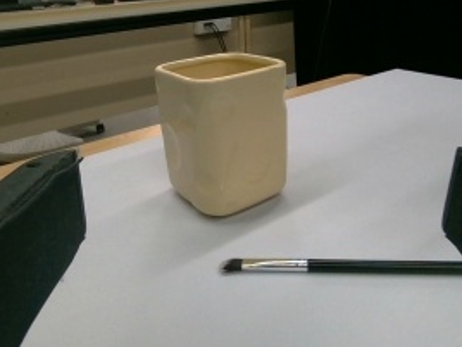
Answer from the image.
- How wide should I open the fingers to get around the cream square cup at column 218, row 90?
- 9.7cm
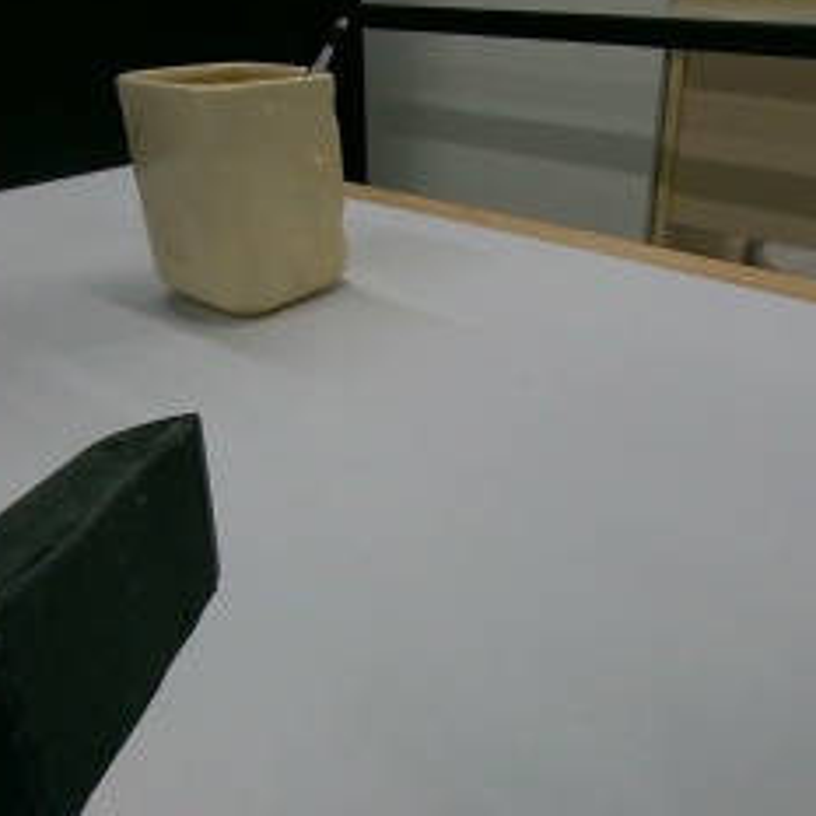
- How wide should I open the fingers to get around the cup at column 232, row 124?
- 9.7cm
